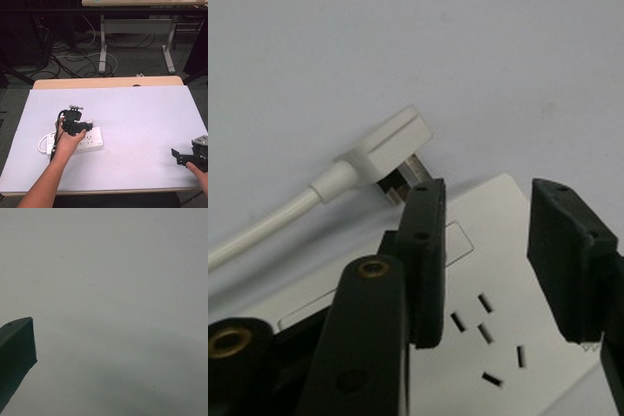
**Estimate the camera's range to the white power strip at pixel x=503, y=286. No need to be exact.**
14cm.

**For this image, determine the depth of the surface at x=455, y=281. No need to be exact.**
14cm.

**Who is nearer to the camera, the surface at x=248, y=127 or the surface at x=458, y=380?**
The surface at x=458, y=380.

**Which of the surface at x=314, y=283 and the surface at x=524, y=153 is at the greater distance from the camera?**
The surface at x=524, y=153.

